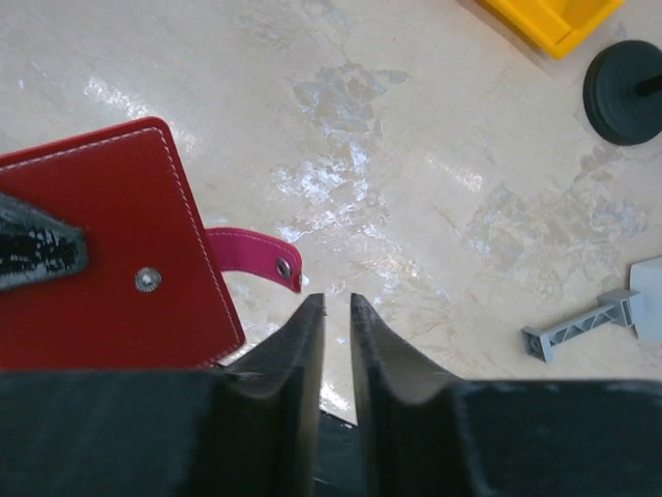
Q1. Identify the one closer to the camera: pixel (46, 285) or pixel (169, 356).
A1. Pixel (46, 285).

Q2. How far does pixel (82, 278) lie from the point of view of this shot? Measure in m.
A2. 0.130 metres.

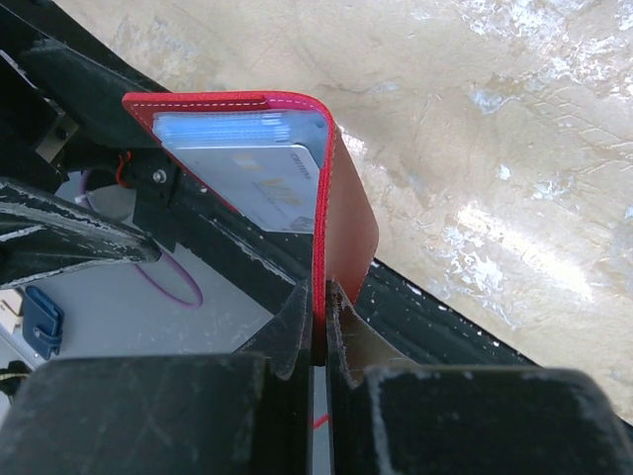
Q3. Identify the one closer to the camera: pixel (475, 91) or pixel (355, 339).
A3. Pixel (355, 339).

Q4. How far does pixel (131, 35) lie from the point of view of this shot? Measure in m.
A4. 0.363 metres.

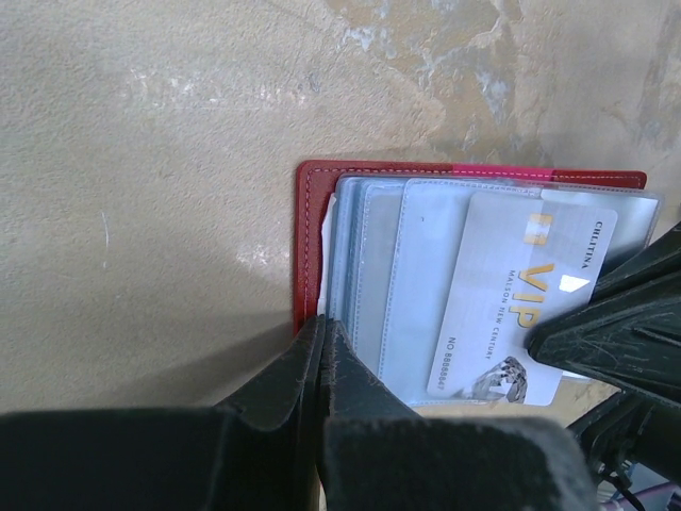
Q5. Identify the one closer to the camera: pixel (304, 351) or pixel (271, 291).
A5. Pixel (304, 351).

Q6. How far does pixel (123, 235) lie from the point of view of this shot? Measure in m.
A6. 0.109 metres.

